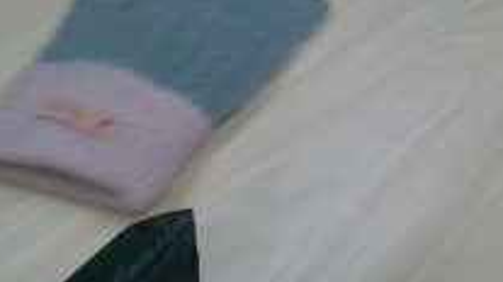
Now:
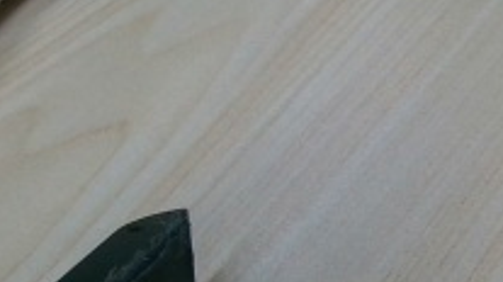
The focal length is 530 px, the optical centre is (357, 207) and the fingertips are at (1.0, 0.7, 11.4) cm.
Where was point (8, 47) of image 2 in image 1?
[194, 180]
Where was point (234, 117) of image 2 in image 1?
[335, 249]
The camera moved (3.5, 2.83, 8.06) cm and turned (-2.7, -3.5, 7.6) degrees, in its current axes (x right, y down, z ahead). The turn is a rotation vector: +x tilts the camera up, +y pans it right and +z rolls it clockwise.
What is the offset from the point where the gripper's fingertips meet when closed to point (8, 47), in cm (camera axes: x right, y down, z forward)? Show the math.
Match in image 1: (194, 180)
Lens distortion: small
With the camera's turn undone = (194, 180) rotated by (2.7, 3.5, -7.6) degrees = (225, 175)
Shift in x = 225 - 8 = 217 px
Pixels from centre = 225 - 357 = -132 px
Depth = (focal length · move right - pixels from centre · move ahead) / shift = (530 · 3.5 - (-132) · 8.06) / 217 = (1855 - (-1063.92)) / 217 = 2918.92 / 217 = 13.5 cm
Right of the camera = (x - centre x) · depth / focal length = (8 - 357) · 13.5 / 530 = -8.9 cm
Down from the camera = (y - centre y) · depth / focal length = (47 - 207) · 13.5 / 530 = -4.1 cm
From the fingertips = (right, down, depth) - fingertips = (-8.9, -4.1, 13.5) - (1.0, 0.7, 11.4) = (-9.9, -4.8, 2.1) cm
Between the fingers? no
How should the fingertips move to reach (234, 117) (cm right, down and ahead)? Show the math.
Match in image 1: (335, 249)
Lens distortion: small
With the camera's turn undone = (335, 249) rotated by (2.7, 3.5, -7.6) degrees = (371, 224)
Shift in x = 371 - 234 = 137 px
Pixels from centre = 371 - 357 = 14 px
Depth = (focal length · move right - pixels from centre · move ahead) / shift = (530 · 3.5 - 14 · 8.06) / 137 = (1855 - 112.84) / 137 = 1742.16 / 137 = 12.7 cm
Right of the camera = (x - centre x) · depth / focal length = (234 - 357) · 12.7 / 530 = -2.9 cm
Down from the camera = (y - centre y) · depth / focal length = (117 - 207) · 12.7 / 530 = -2.2 cm
From the fingertips = (right, down, depth) - fingertips = (-2.9, -2.2, 12.7) - (1.0, 0.7, 11.4) = (-3.9, -2.9, 1.3) cm
Between the fingers? no
